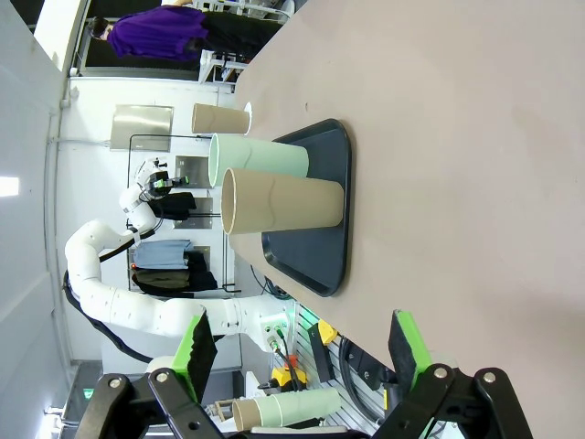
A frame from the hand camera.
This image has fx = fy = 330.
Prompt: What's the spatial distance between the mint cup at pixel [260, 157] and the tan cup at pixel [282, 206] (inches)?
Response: 5.5

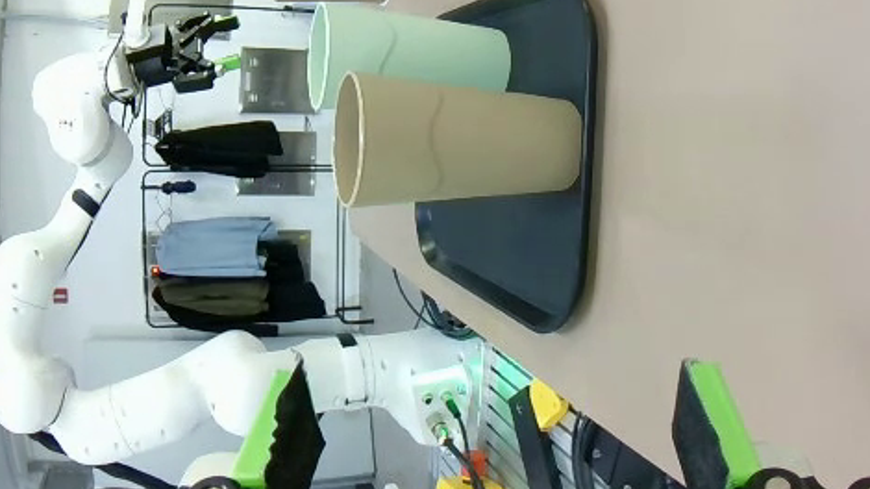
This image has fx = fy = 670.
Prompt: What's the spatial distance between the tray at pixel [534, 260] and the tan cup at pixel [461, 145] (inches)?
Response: 5.7

